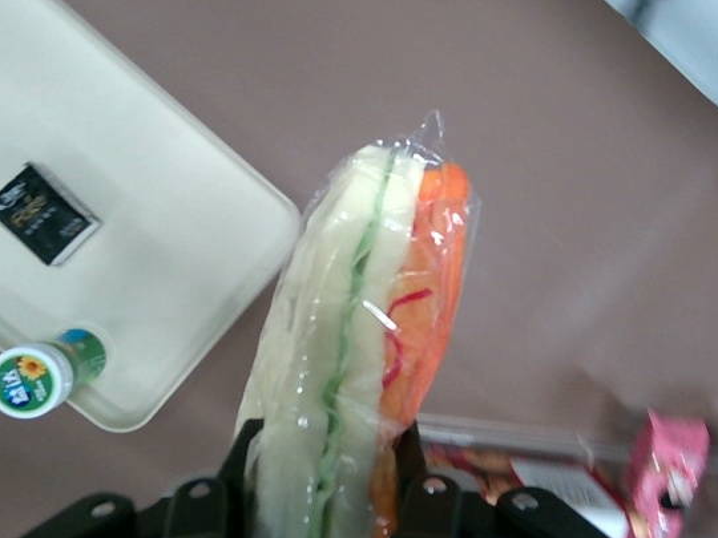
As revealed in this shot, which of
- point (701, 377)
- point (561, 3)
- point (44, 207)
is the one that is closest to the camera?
point (44, 207)

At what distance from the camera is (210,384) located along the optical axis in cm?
47.5

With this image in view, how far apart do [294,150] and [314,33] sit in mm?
107

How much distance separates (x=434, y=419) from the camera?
1.613 feet

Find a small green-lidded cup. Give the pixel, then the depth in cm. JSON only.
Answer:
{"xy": [31, 384], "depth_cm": 38.2}

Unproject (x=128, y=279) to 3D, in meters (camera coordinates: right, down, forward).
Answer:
(-0.207, 0.009, 0.462)

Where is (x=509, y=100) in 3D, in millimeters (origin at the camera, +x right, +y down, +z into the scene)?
(141, -158, 474)

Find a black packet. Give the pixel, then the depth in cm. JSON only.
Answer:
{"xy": [41, 215], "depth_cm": 42.6}

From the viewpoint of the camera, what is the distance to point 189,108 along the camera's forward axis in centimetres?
45.6

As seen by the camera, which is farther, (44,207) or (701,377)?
(701,377)

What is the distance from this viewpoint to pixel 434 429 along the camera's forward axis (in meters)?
0.488

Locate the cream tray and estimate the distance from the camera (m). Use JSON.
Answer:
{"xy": [162, 279], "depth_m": 0.464}

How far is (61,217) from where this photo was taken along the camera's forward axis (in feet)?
1.400

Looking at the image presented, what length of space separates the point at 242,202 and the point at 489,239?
0.760 ft

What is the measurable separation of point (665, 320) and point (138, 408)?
20.10 inches

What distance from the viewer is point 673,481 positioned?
0.439m

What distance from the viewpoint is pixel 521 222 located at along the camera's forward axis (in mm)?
483

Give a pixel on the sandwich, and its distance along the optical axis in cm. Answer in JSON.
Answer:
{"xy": [358, 344], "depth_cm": 14.1}

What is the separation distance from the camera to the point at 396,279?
0.151 m

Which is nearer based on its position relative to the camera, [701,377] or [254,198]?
[254,198]

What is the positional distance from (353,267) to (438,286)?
0.090 ft
